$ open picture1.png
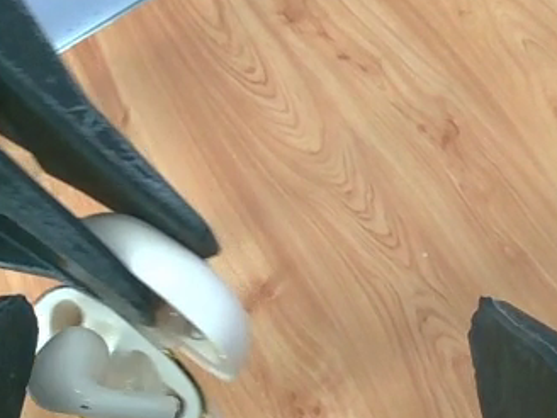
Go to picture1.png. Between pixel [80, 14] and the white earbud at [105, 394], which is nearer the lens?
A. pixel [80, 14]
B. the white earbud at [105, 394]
B
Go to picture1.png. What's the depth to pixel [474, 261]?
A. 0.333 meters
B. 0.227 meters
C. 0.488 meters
C
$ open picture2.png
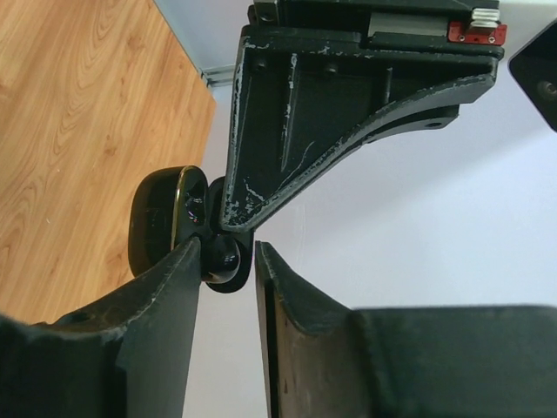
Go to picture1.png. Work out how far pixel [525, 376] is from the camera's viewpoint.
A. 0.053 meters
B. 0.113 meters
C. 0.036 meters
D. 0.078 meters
B
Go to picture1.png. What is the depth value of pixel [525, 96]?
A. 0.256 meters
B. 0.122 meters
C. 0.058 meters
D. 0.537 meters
D
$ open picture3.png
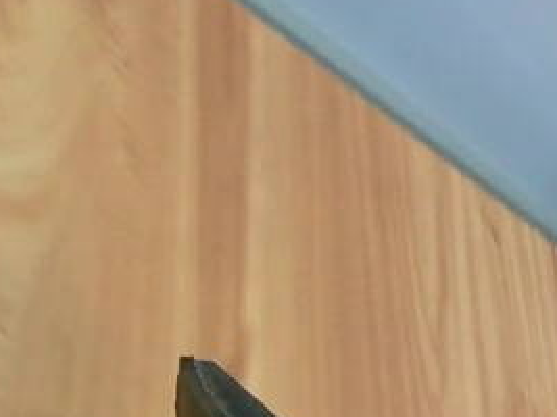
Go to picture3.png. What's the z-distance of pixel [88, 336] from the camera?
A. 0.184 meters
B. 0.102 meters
A
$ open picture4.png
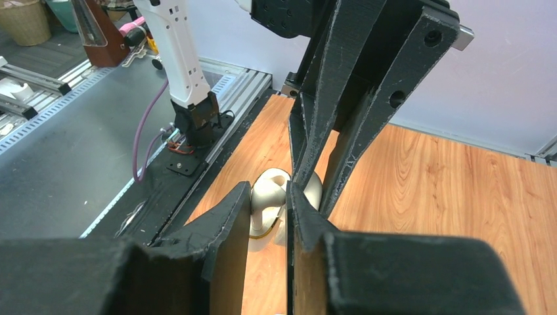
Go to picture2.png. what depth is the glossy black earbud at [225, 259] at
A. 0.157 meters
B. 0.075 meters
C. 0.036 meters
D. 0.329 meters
A
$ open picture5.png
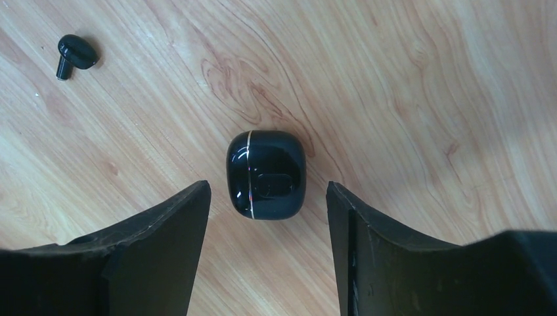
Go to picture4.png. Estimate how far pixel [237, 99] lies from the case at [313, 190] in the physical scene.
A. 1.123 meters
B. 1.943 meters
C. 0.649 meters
C
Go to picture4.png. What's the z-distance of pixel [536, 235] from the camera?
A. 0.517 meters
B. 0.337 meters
A
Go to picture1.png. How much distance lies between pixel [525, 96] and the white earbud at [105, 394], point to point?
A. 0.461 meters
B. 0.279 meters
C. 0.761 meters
A
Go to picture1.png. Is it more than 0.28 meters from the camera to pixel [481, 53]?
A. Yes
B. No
A
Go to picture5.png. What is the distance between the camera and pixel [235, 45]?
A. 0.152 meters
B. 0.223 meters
A
